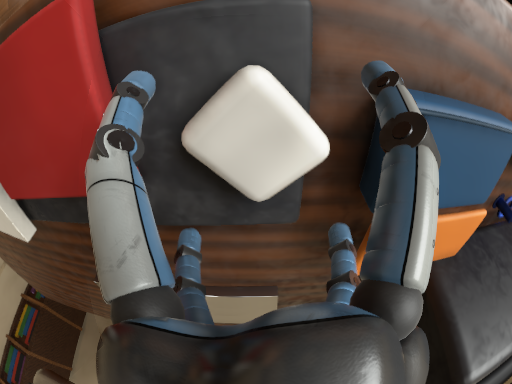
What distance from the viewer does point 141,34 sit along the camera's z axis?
128 mm

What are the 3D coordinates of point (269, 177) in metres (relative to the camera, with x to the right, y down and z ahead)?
(0.011, -0.012, 0.183)

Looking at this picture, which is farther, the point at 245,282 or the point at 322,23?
the point at 245,282

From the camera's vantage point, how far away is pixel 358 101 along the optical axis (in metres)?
0.188

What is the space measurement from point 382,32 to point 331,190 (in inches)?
7.23

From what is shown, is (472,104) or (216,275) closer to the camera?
(472,104)

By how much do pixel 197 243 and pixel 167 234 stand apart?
0.175m

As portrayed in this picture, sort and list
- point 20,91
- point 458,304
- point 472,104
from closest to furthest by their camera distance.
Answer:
1. point 20,91
2. point 472,104
3. point 458,304

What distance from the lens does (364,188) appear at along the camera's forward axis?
23.2cm

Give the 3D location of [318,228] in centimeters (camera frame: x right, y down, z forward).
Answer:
(8.8, 5.1, 30.7)

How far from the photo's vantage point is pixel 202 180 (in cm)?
22.3

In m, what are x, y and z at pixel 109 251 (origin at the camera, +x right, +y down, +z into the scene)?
(-0.034, 0.014, 0.043)

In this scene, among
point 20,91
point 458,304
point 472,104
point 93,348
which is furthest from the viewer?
point 93,348

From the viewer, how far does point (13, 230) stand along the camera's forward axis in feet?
0.792

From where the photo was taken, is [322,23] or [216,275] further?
[216,275]

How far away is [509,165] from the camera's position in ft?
0.724

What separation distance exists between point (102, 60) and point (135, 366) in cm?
20.0

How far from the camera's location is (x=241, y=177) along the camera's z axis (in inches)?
7.22

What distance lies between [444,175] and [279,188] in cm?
17.8

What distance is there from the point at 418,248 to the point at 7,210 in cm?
49.0

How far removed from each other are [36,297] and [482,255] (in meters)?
3.204

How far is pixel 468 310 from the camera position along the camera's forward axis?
0.199 meters

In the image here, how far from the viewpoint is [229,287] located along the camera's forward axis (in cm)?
42.5
